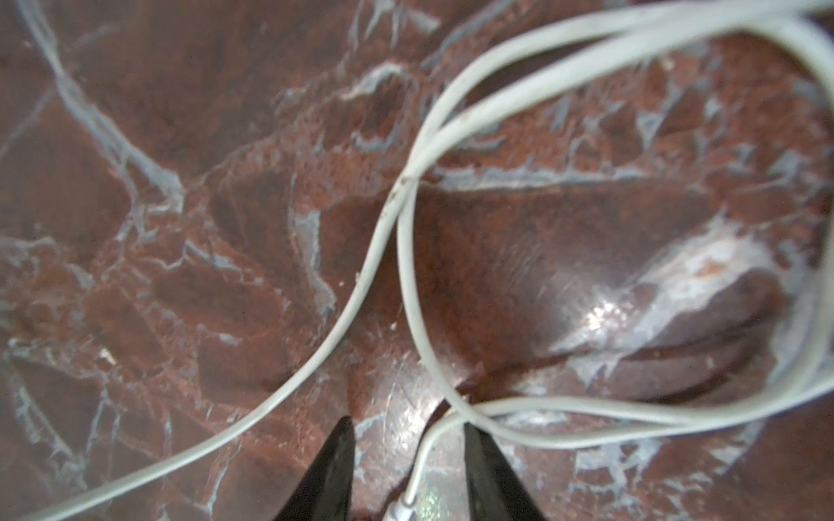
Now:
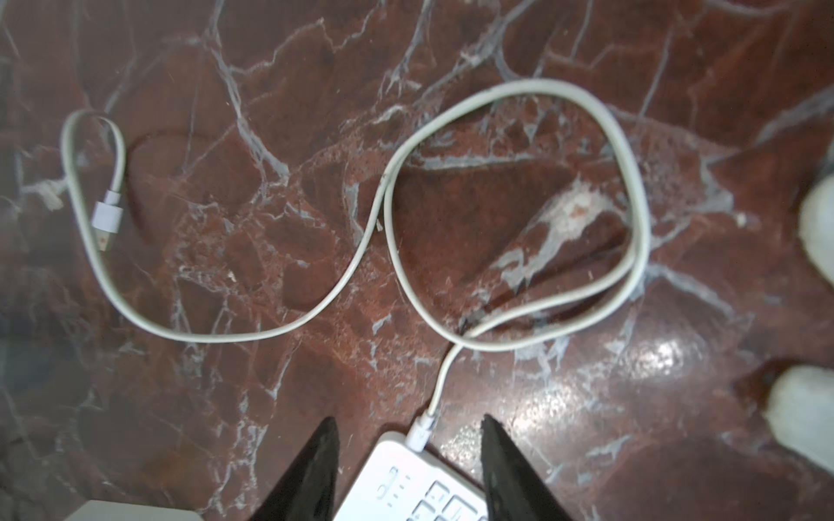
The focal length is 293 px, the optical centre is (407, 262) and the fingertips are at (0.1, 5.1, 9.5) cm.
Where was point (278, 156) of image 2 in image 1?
[156, 157]
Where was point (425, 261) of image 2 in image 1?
[441, 338]
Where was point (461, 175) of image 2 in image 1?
[511, 202]
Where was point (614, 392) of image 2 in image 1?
[712, 507]
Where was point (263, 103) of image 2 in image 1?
[106, 46]
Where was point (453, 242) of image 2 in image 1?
[491, 311]
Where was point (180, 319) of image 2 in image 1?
[32, 415]
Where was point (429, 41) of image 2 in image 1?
out of view
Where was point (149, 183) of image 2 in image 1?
out of view
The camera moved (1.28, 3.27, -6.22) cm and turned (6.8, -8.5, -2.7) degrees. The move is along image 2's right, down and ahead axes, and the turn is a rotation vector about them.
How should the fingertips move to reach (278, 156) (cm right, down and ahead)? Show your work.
In image 1: (156, 157)
Lens distortion: small
Without the rotation = (156, 157) rotated by (-6.8, 8.5, 2.7) degrees = (234, 194)
Parallax in x = 234 - 278 = -44 px
Pixels from centre = 234 - 407 = -173 px
Depth = (focal length * move right - pixels from centre * move ahead) / parallax = (293 * 1.28 - (-173) * (-6.22)) / (-44) = (375.04 - 1076.06) / (-44) = -701.02 / (-44) = 15.9 cm
Right of the camera: about -7.0 cm
Down from the camera: about -5.4 cm
From the fingertips = (right, down, depth) - fingertips = (-7.0, -5.4, 15.9) - (0.1, 5.1, 9.5) = (-7.1, -10.5, 6.4) cm
Would closing now pinch that exact spot? no
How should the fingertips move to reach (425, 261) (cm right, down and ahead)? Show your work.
In image 1: (441, 338)
Lens distortion: small
Without the rotation = (441, 338) rotated by (-6.8, 8.5, 2.7) degrees = (484, 382)
Parallax in y = 382 - 261 = 121 px
Pixels from centre = 382 - 262 = 120 px
Depth = (focal length * move down - pixels from centre * move ahead) / parallax = (293 * 3.27 - 120 * (-6.22)) / 121 = (958.11 - (-746.4)) / 121 = 1704.51 / 121 = 14.1 cm
Right of the camera = (x - centre x) * depth / focal length = (425 - 407) * 14.1 / 293 = 0.9 cm
Down from the camera = (y - centre y) * depth / focal length = (261 - 262) * 14.1 / 293 = 0.0 cm
From the fingertips = (right, down, depth) - fingertips = (0.9, 0.0, 14.1) - (0.1, 5.1, 9.5) = (0.8, -5.1, 4.6) cm
Would closing now pinch that exact spot? no
